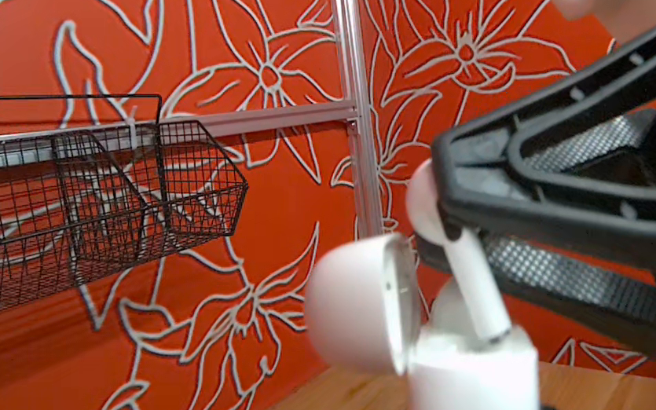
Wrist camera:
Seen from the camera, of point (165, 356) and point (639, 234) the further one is point (165, 356).
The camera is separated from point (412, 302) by 3.9 inches.
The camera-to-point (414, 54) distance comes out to 35.6 inches.
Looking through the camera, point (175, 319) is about 30.9 inches away.
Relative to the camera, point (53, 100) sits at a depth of 26.3 inches.
